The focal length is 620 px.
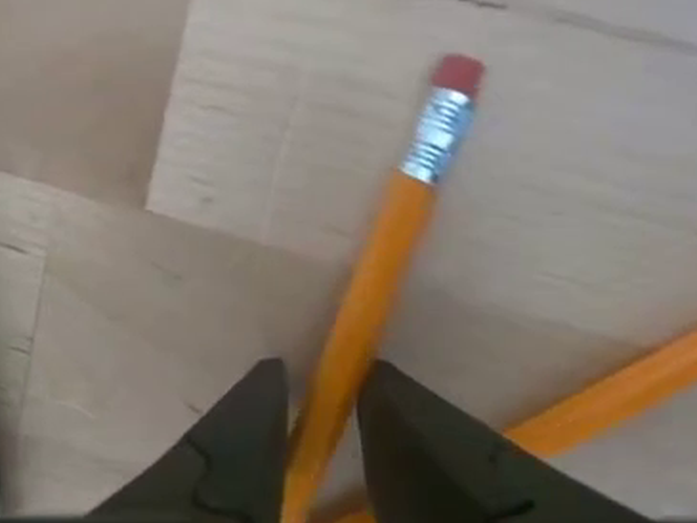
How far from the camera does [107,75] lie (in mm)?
95

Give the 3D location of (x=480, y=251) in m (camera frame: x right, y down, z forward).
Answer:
(0.020, -0.002, 0.099)

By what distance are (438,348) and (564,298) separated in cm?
2.1

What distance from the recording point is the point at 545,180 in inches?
3.85

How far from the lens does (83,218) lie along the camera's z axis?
9.9 cm

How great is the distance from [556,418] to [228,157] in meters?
0.066

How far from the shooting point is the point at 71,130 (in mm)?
97

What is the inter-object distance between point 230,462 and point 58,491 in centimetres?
6.2

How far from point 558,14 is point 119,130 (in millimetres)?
68

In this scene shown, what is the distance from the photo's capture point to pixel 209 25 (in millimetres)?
94

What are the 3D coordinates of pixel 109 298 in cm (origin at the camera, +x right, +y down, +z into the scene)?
(-4.0, 0.6, 10.0)

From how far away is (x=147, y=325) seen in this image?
10.1 centimetres

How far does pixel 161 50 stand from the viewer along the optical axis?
9.5cm

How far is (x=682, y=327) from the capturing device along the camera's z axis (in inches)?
3.98
